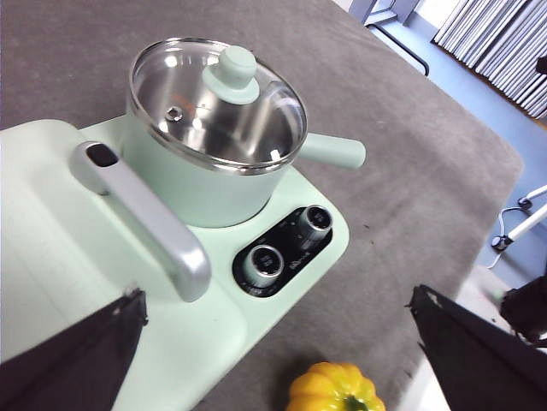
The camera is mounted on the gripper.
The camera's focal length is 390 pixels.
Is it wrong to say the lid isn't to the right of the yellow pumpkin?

no

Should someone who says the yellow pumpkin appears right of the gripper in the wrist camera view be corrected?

no

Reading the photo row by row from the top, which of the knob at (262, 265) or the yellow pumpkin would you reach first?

the knob

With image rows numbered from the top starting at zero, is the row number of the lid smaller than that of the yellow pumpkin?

yes

